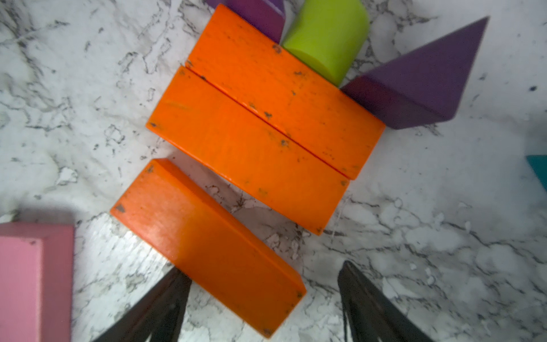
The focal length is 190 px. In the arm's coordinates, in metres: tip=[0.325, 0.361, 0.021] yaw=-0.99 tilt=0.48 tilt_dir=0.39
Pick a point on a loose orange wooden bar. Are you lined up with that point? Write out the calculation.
Loose orange wooden bar: at (207, 236)
Where the gripper would land: (269, 277)
Gap right in the picture: about -0.028 m
Gap up in the picture: about 0.023 m
Picture right, in the arm's axes = (cos(yaw), sin(yaw)) = (cos(-0.99), sin(-0.99)) = (0.549, -0.836)
Picture up, in the arm's axes = (-sin(yaw), cos(yaw)) = (0.836, 0.549)
Move = gap right * picture right + gap up * picture up = -0.028 * (0.549, -0.836) + 0.023 * (0.836, 0.549) = (0.004, 0.036) m
New position = tip + move = (0.325, 0.361) + (0.004, 0.036) = (0.329, 0.397) m
Distance to move = sqrt(0.004^2 + 0.036^2) = 0.036 m
Lined up (within 0.02 m)? 0.036 >= 0.02, so no
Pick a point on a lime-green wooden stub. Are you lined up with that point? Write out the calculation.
Lime-green wooden stub: at (325, 38)
Where the gripper would land: (269, 277)
Gap right in the picture: about 0.021 m
Gap up in the picture: about 0.102 m
Picture right, in the arm's axes = (cos(yaw), sin(yaw)) = (cos(-0.99), sin(-0.99)) = (0.549, -0.836)
Picture up, in the arm's axes = (-sin(yaw), cos(yaw)) = (0.836, 0.549)
Move = gap right * picture right + gap up * picture up = 0.021 * (0.549, -0.836) + 0.102 * (0.836, 0.549) = (0.097, 0.038) m
New position = tip + move = (0.325, 0.361) + (0.097, 0.038) = (0.422, 0.399) m
Distance to move = sqrt(0.097^2 + 0.038^2) = 0.104 m
Lined up (within 0.02 m)? 0.104 >= 0.02, so no
